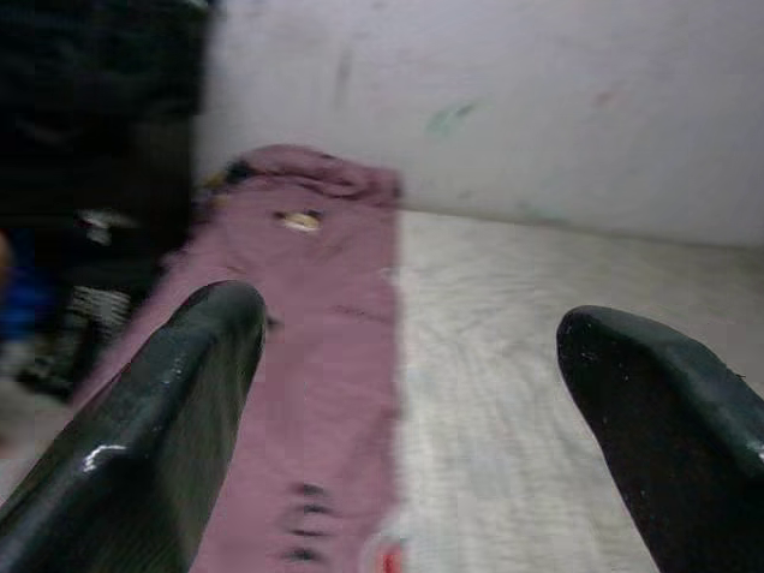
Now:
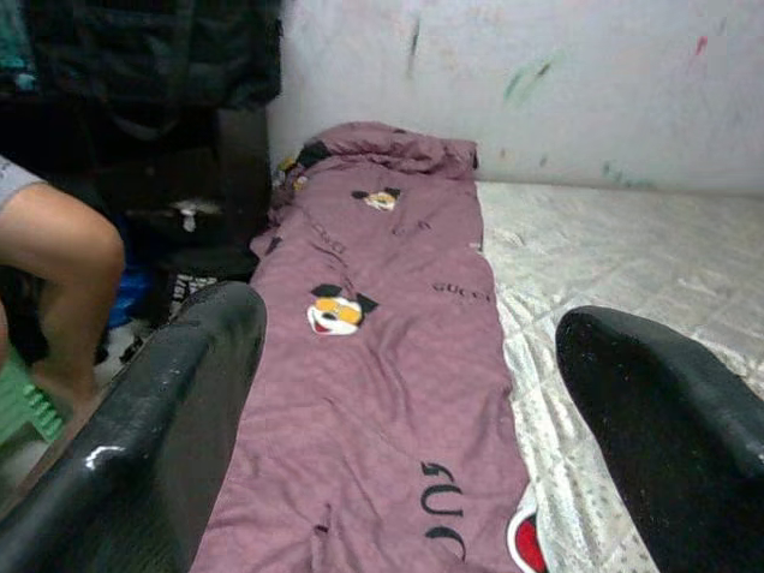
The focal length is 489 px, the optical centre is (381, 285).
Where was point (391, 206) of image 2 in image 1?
[309, 228]
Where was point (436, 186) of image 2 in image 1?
[358, 212]
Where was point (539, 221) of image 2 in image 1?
[455, 252]
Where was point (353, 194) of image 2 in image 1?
[273, 214]
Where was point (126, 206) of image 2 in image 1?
[28, 212]
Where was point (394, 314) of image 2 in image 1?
[295, 335]
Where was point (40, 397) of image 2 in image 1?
out of view
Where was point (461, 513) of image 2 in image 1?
[326, 534]
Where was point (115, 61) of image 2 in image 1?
[20, 62]
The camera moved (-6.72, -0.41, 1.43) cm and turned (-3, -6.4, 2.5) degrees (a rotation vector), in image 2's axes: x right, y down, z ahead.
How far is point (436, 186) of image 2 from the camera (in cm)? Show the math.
Match in image 1: (358, 212)
Lens distortion: small
Without the rotation = (358, 212) rotated by (3, 6.4, -2.5) degrees = (409, 185)
Parallax in x = 409 - 436 = -27 px
Pixels from centre = 409 - 381 = 28 px
Depth = (focal length × move right - pixels from centre × move ahead) / parallax = (489 × (-6.72) - 28 × 1.43) / (-27) = (-3286.08 - 40.04) / (-27) = -3326.12 / (-27) = 123.2 cm
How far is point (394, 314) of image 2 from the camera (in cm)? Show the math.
Match in image 1: (295, 335)
Lens distortion: small
Without the rotation = (295, 335) rotated by (3, 6.4, -2.5) degrees = (352, 311)
Parallax in x = 352 - 394 = -42 px
Pixels from centre = 352 - 381 = -29 px
Depth = (focal length × move right - pixels from centre × move ahead) / parallax = (489 × (-6.72) - (-29) × 1.43) / (-42) = (-3286.08 - (-41.47)) / (-42) = -3244.61 / (-42) = 77.3 cm
